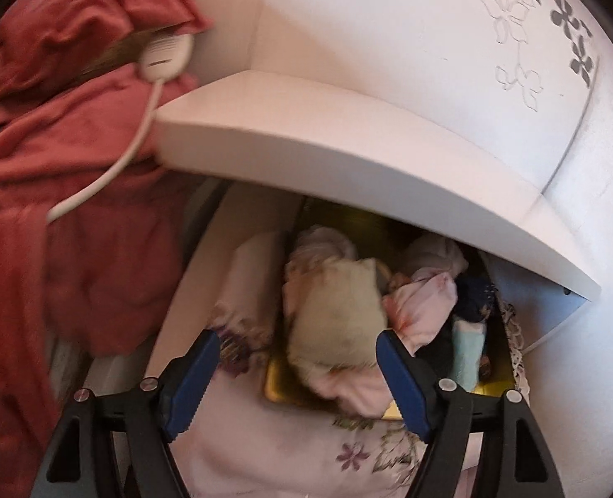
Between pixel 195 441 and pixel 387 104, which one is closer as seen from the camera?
pixel 195 441

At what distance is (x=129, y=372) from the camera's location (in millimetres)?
190

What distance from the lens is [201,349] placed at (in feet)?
0.282

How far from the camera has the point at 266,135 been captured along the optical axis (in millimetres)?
115

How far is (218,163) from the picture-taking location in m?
0.126

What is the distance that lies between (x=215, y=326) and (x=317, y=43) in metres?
0.325

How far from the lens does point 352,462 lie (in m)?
0.163

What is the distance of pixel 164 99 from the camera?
0.183 metres

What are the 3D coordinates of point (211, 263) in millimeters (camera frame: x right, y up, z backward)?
(-107, -16, -275)

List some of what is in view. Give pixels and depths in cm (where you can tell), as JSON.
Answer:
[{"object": "white shelf", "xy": [344, 155], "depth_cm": 11.9}, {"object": "white corded controller", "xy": [165, 56], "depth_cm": 17.0}, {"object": "red blanket", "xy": [54, 205]}, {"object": "dark box", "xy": [498, 387], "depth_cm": 20.7}, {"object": "pale green knit hat", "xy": [336, 317], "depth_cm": 15.5}]

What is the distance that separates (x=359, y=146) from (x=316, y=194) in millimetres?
35

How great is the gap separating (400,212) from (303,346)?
0.103 meters

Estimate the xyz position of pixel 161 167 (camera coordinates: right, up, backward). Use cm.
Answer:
(-12.1, 6.9, -18.2)

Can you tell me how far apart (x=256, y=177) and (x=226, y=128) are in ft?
0.103

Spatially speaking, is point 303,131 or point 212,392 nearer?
point 303,131

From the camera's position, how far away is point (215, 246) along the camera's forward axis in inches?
11.50

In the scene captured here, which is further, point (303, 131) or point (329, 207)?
point (329, 207)

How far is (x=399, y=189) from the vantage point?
0.419 feet
